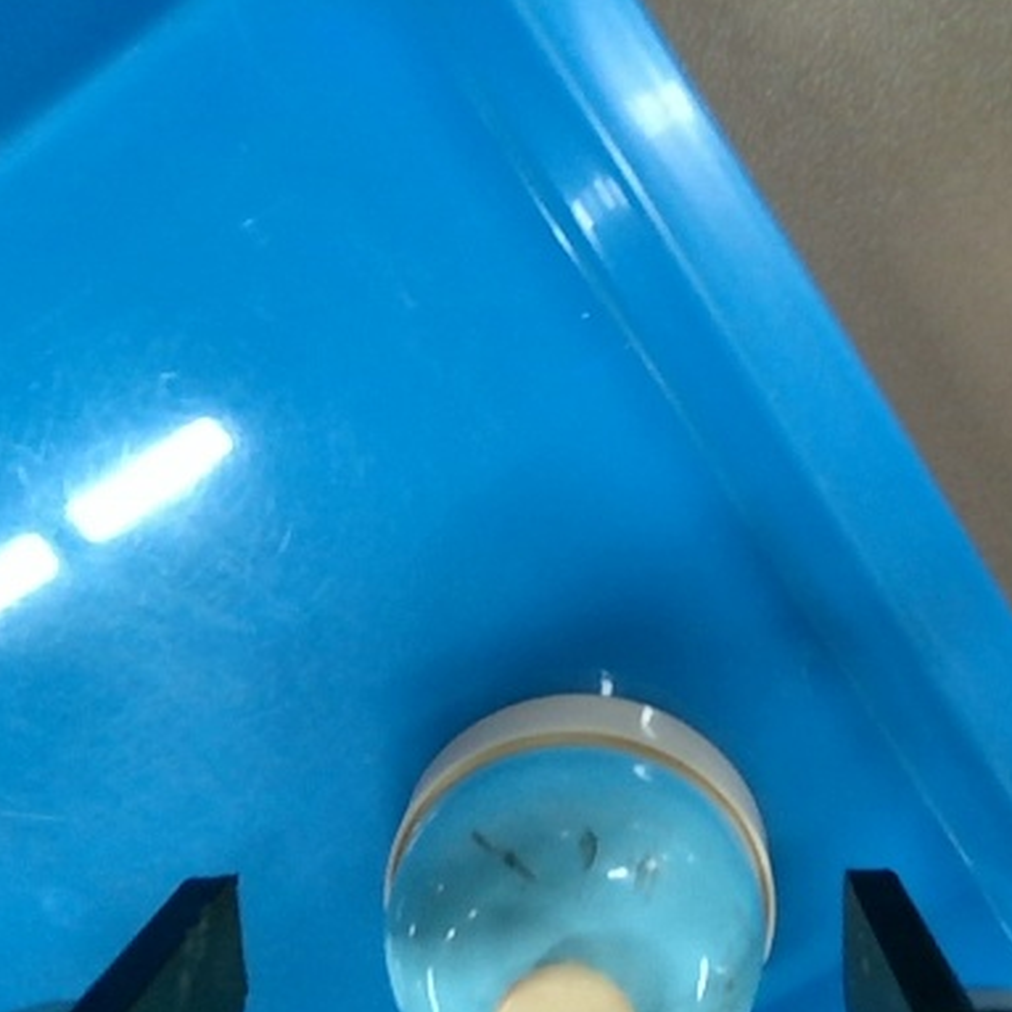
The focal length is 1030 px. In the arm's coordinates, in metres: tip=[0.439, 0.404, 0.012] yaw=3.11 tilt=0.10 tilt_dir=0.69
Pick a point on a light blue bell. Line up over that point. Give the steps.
Light blue bell: at (579, 915)
Spot straight below the gripper: (540, 891)
Gap right in the picture ≈ 0.009 m
Gap up in the picture ≈ 0.008 m, ignoring height (the point only appears below the landing spot because of the viewpoint)
Picture right, in the arm's axes = (cos(yaw), sin(yaw)) = (cos(3.11), sin(3.11)) = (-1.000, 0.032)
Picture up, in the arm's axes = (-sin(yaw), cos(yaw)) = (-0.032, -1.000)
Move = gap right × picture right + gap up × picture up = 0.009 × (-1.000, 0.032) + 0.008 × (-0.032, -1.000) = (-0.009, -0.008) m
Target = tip + move = (0.439, 0.404) + (-0.009, -0.008) = (0.430, 0.396) m
Length of the move = √((-0.009)² + (-0.008)²) = 0.012 m
Lined up already (within 0.02 m)? 0.012 < 0.02, so yes
